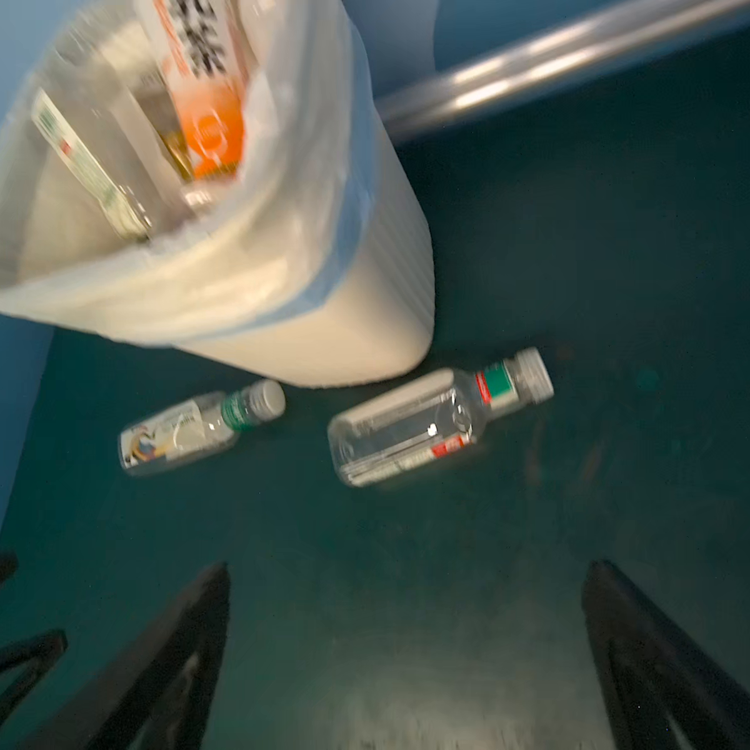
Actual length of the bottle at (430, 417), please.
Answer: 8.1 in
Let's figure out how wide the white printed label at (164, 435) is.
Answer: 2.0 in
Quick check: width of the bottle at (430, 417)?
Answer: 2.7 in
